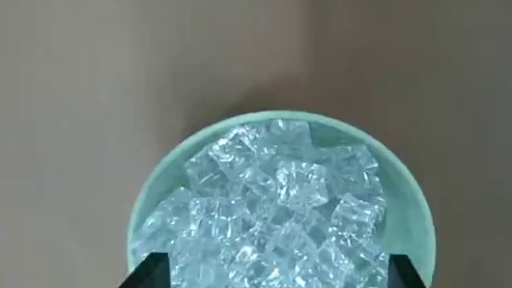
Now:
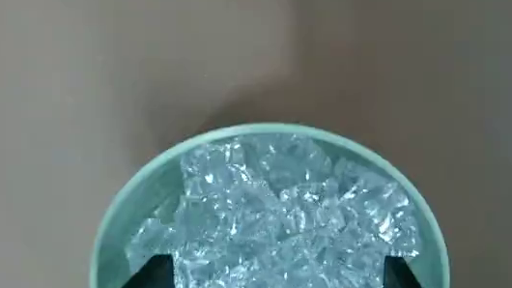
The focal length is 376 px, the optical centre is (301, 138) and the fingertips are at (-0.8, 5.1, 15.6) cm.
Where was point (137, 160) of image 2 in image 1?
[165, 148]
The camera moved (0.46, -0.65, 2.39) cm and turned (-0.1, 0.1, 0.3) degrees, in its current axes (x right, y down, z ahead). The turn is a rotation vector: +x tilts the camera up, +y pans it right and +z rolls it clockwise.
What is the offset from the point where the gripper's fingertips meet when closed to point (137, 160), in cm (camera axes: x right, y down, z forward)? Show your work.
Same point in image 1: (165, 148)
Lens distortion: small
Without the rotation = (165, 148) rotated by (0.1, -0.1, -0.3) degrees = (164, 148)
Disparity in x = 164 - 137 = 27 px
Pixels from centre = 164 - 301 = -137 px
Depth = (focal length * move right - pixels from centre * move ahead) / disparity = (376 * 0.46 - (-137) * 2.39) / 27 = (172.96 - (-327.43)) / 27 = 500.39 / 27 = 18.5 cm
Right of the camera = (x - centre x) * depth / focal length = (137 - 301) * 18.5 / 376 = -8.1 cm
Down from the camera = (y - centre y) * depth / focal length = (160 - 138) * 18.5 / 376 = 1.1 cm
From the fingertips = (right, down, depth) - fingertips = (-8.1, 1.1, 18.5) - (-0.8, 5.1, 15.6) = (-7.3, -4.0, 2.9) cm
Between the fingers? no
